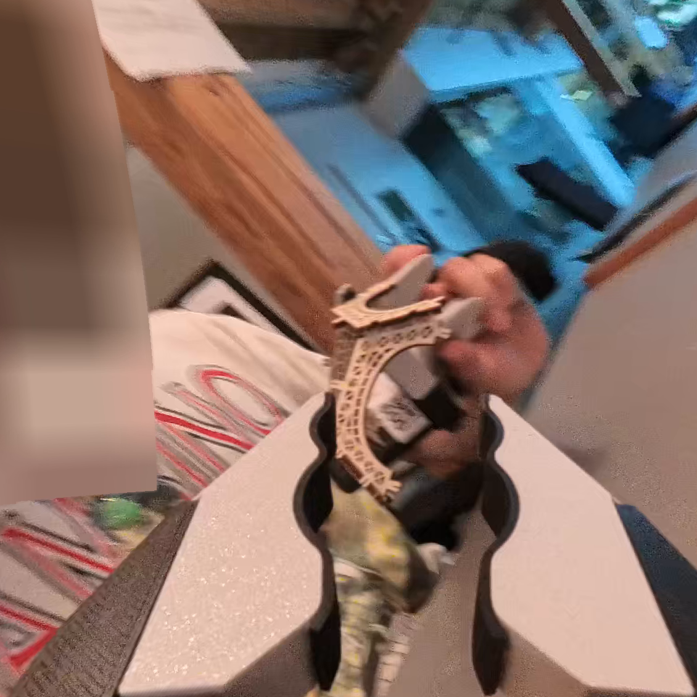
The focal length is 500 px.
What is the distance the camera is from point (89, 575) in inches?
11.18

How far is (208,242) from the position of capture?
10.095 ft

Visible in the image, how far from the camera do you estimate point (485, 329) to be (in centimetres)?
30.4

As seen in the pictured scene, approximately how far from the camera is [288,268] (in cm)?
104.1

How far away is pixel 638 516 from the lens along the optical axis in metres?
0.079

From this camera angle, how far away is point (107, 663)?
0.203 ft

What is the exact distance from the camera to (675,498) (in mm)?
228

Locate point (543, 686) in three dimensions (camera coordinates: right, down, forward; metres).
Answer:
(0.026, 0.045, 0.056)

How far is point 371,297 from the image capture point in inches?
9.54

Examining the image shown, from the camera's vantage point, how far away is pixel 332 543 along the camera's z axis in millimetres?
370
